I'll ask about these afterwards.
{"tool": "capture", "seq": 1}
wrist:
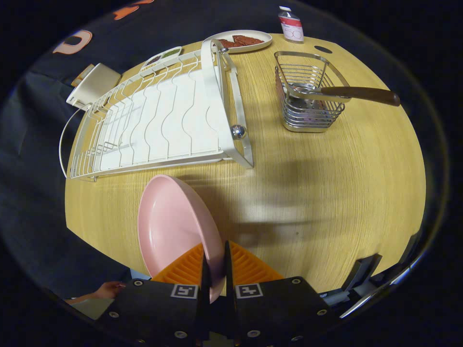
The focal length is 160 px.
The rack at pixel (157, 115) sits ten inches from the camera.
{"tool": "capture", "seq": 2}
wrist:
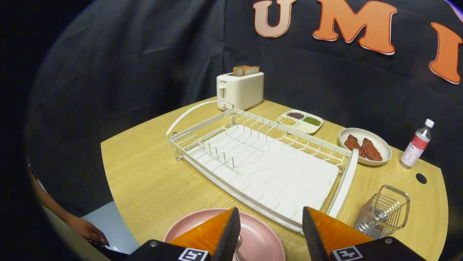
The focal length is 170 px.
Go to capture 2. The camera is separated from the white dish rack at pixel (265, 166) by fifteen inches.
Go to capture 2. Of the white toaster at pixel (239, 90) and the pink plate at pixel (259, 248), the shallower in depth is the pink plate.
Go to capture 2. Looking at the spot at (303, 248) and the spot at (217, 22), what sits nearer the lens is the spot at (303, 248).
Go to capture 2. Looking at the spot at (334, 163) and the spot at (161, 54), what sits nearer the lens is the spot at (334, 163).
